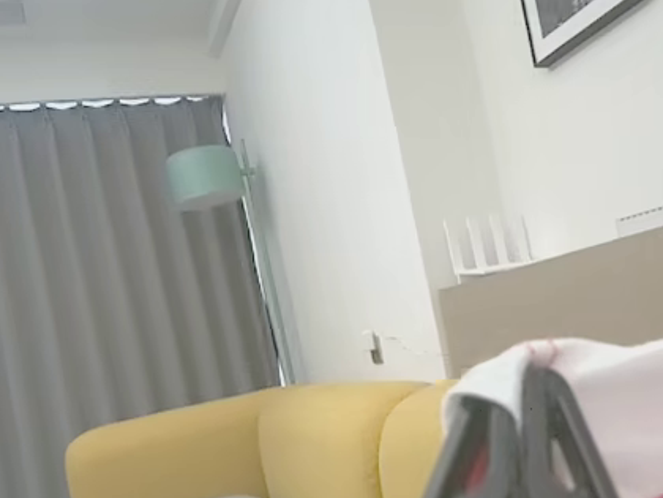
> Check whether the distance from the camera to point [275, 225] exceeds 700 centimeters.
No
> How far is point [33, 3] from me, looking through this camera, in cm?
357.2 centimeters
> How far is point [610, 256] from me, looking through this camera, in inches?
51.2 inches
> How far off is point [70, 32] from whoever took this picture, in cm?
384.9 centimeters
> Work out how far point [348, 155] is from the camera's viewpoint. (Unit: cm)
248.1 centimeters
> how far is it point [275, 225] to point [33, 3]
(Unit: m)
1.312 meters
